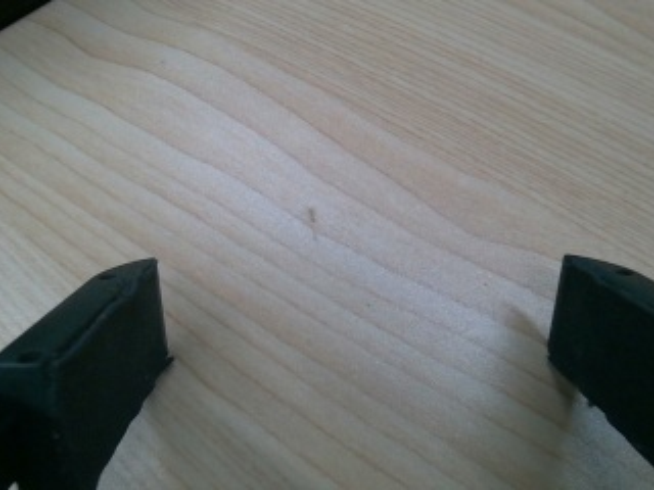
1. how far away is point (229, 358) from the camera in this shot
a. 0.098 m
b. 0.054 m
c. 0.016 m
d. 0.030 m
a. 0.098 m
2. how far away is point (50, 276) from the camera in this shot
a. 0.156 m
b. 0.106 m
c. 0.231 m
b. 0.106 m
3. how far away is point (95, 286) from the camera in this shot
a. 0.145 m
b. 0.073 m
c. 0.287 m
b. 0.073 m
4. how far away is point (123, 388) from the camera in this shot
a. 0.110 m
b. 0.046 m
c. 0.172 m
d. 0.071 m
d. 0.071 m
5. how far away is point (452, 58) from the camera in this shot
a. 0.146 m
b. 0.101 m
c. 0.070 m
a. 0.146 m
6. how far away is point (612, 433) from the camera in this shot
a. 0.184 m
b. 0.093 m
b. 0.093 m
